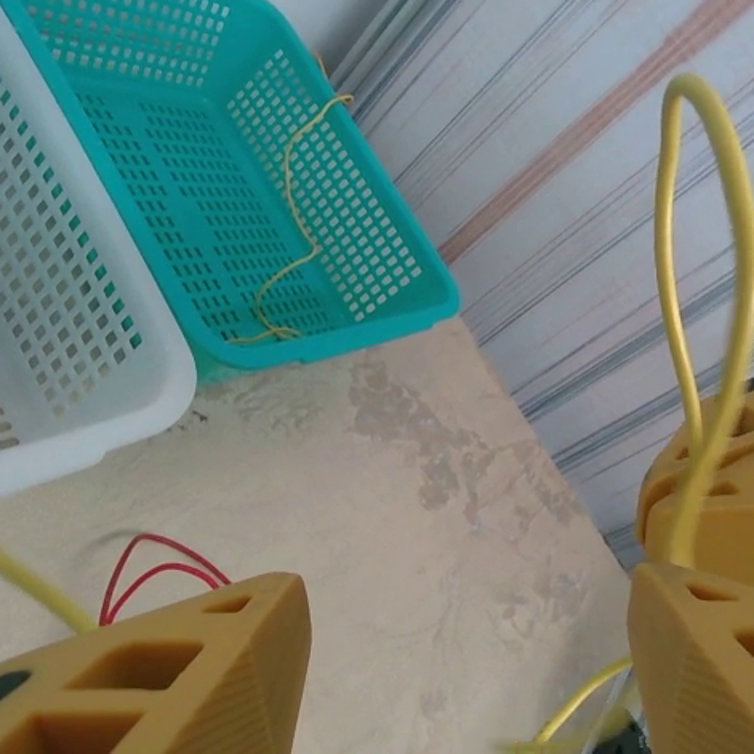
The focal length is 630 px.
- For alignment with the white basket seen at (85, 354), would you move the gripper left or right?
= left
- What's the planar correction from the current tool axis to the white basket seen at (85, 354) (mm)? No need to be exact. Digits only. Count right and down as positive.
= [-199, 66]
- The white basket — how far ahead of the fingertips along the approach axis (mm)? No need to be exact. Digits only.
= 225
